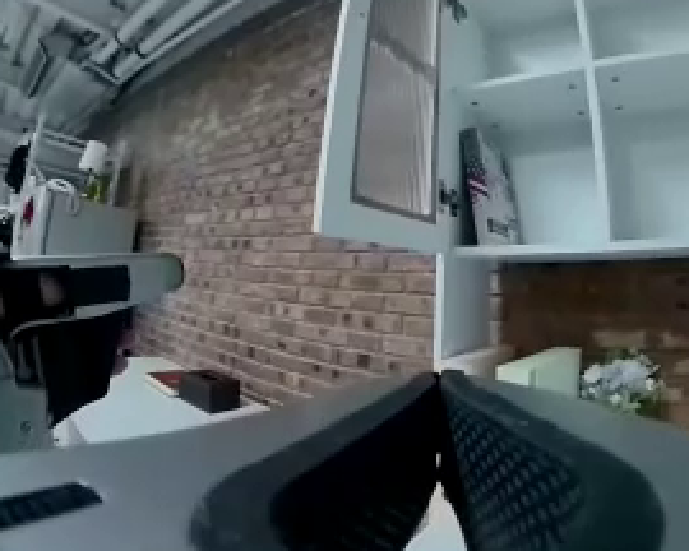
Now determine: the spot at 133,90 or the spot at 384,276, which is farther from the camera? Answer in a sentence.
Depth comparison of the spot at 133,90 and the spot at 384,276: the farther is the spot at 133,90.
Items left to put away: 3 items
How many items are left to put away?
There are 3 items left to put away.
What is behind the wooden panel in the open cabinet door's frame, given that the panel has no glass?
The panel is glass, not wood.
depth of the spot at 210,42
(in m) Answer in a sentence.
From the viewpoint of this photo, the spot at 210,42 is 2.055 m away.
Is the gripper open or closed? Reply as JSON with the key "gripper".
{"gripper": "closed"}
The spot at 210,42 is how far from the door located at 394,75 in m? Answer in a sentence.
Measured in 3D, the distance from the door located at 394,75 to the spot at 210,42 is 2.061 m.
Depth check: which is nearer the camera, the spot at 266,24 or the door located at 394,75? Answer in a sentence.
The nearer to the camera, of the spot at 266,24 and the door located at 394,75, is the door located at 394,75.
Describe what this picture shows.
A gripper's dark fingertips are in front of a brick wall and a white shelving cabinet with an open glass-paneled door, with white flowers below and another robot arm to the left.
